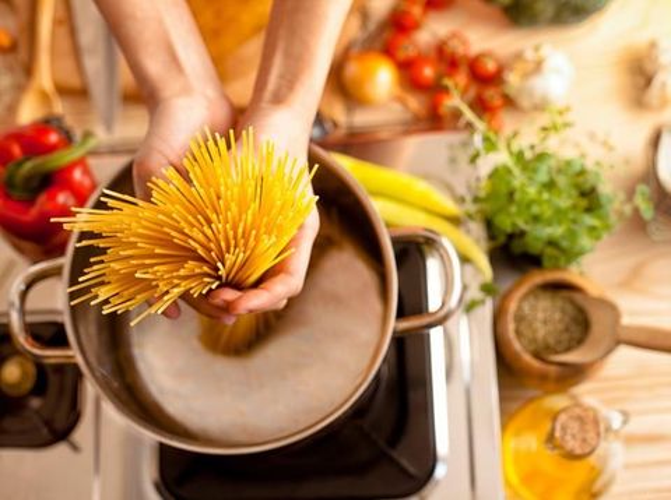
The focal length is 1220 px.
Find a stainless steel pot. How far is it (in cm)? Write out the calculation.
Location: (115, 327)
Endpoints: (27, 352), (459, 264)
Apparent span = sqrt((459 - 27)^2 + (352 - 264)^2) = 441 px
Actual span: about 32.8 cm
Distance from the camera = focal length * actual span / apparent span = 1220 * 32.8 / 441 = 90.7 cm
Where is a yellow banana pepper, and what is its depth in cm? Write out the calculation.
Location: (399, 186)
Endpoints: (332, 154), (460, 212)
Apparent span = sqrt((460 - 332)^2 + (212 - 154)^2) = 141 px
Actual span: about 12.1 cm
Distance from the camera = focal length * actual span / apparent span = 1220 * 12.1 / 141 = 104.7 cm
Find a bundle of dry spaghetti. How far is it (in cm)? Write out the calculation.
Location: (195, 228)
Endpoints: (69, 289), (312, 172)
Apparent span = sqrt((312 - 69)^2 + (289 - 172)^2) = 270 px
Actual span: about 17.2 cm
Distance from the camera = focal length * actual span / apparent span = 1220 * 17.2 / 270 = 77.7 cm
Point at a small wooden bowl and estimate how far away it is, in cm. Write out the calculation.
Location: (517, 351)
Endpoints: (538, 270), (540, 388)
Apparent span = sqrt((540 - 538)^2 + (388 - 270)^2) = 118 px
Actual span: about 10.0 cm
Distance from the camera = focal length * actual span / apparent span = 1220 * 10.0 / 118 = 103.4 cm
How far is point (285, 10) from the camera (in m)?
0.936
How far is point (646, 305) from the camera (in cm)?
110.2
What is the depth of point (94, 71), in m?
1.139
